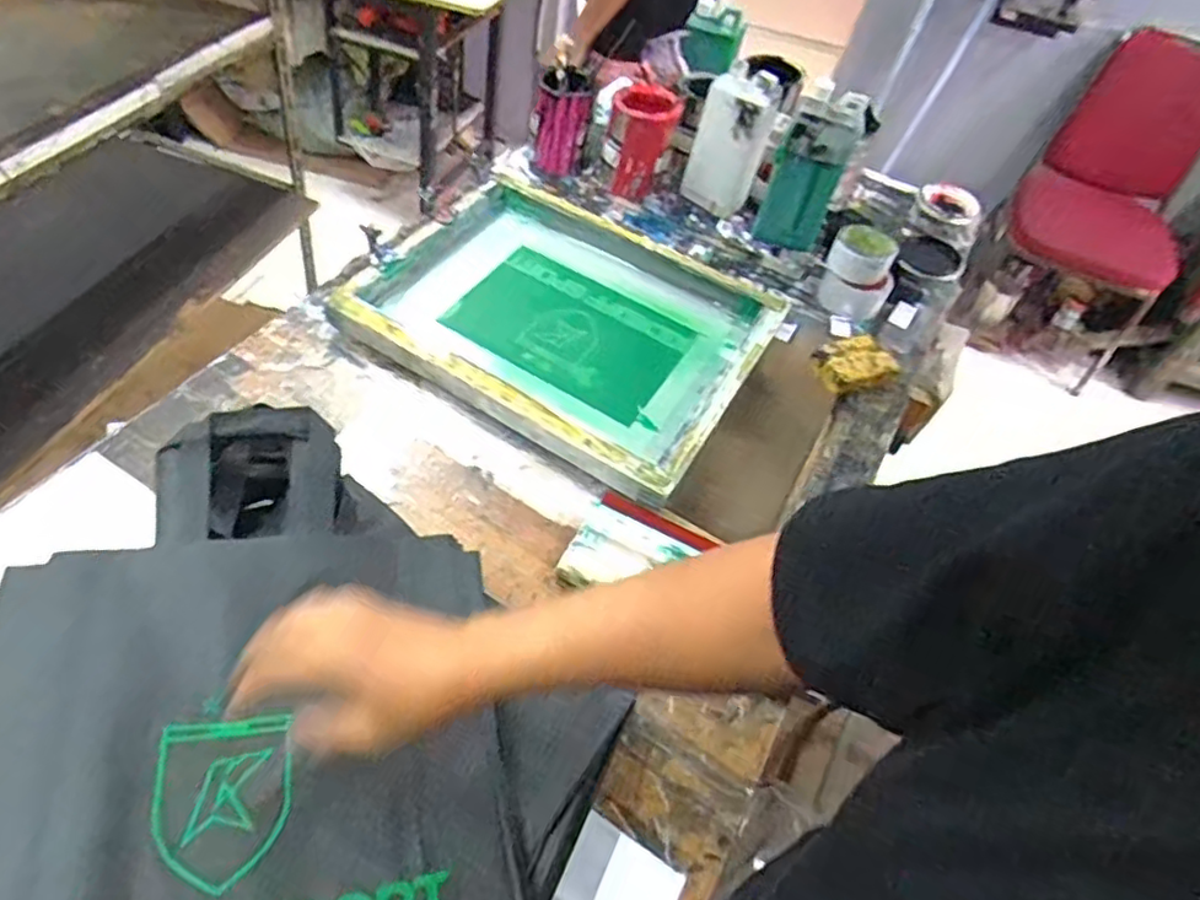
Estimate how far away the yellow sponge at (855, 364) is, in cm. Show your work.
Edge pixels: (818, 375), (895, 357)
Physical size ≈ 10.6 cm
Apparent size = sqrt((895 - 818)^2 + (375 - 357)^2) = 79 px
Focal length ≈ 720 px
Distance from the camera = focal length * physical size / apparent size = 720 * 10.6 / 79 = 96.6 cm
